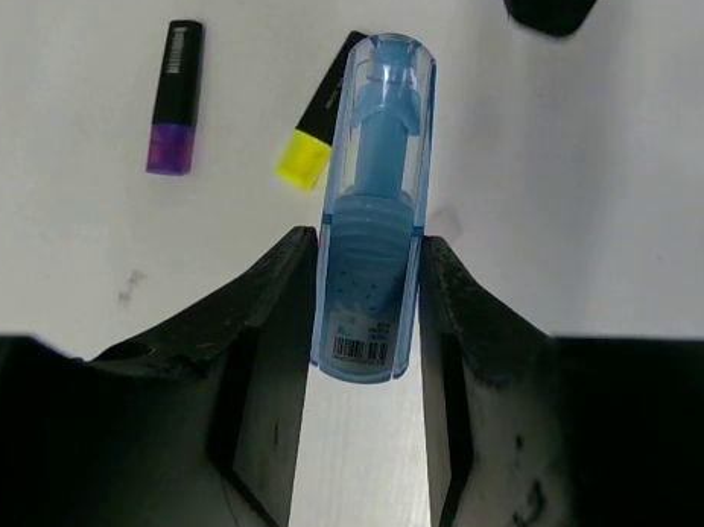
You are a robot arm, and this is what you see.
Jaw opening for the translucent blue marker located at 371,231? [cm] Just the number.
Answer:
2.5
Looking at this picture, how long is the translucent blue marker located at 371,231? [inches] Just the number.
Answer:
3.2
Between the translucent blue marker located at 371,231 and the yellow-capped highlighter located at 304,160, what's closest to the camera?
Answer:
translucent blue marker
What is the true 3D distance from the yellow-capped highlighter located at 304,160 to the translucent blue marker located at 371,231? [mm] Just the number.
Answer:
233
